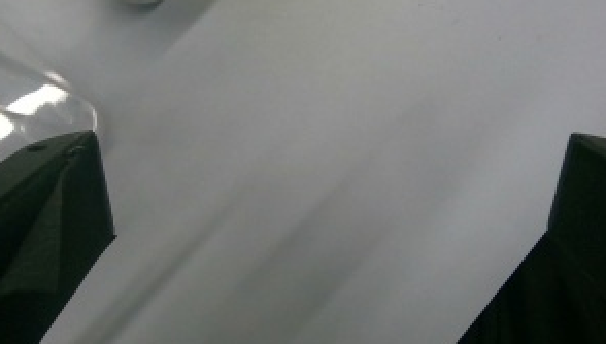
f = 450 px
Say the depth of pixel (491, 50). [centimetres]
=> Depth: 14.9 cm.
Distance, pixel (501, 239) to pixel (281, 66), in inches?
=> Roughly 3.6 in.
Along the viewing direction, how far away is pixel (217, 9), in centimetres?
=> 14.0 cm or so.
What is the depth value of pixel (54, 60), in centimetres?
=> Its depth is about 13.5 cm.
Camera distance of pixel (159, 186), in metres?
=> It's about 0.137 m away.
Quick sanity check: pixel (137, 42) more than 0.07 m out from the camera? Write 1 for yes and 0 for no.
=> 1
